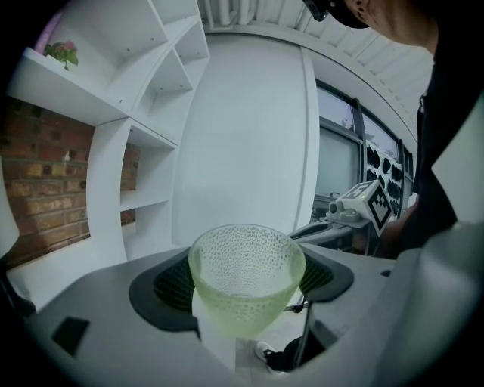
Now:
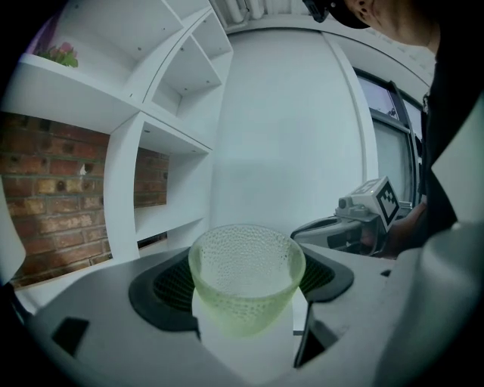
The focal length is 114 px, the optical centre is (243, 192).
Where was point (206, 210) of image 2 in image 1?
[170, 195]
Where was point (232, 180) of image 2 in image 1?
[194, 172]
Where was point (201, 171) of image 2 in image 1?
[168, 163]
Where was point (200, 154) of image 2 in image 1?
[168, 149]
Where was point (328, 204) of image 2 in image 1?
[271, 196]
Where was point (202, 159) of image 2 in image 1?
[169, 154]
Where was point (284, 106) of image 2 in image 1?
[244, 114]
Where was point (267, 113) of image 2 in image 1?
[228, 119]
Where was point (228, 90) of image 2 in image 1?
[199, 92]
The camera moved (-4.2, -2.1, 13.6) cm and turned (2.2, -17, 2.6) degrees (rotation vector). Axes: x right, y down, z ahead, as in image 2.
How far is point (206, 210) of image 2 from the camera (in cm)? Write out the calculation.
Match in image 1: (170, 195)
Lens distortion: too large to triangulate
Estimated depth ≈ 42.8 cm
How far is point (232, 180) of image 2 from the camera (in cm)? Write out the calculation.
Match in image 1: (194, 172)
Lens distortion: small
With the camera's turn undone = (194, 172) rotated by (-2.2, 17, -2.6) degrees = (230, 179)
Parallax in x = 230 - 232 = -2 px, too small to triangulate
Estimated depth ≈ 57.6 cm
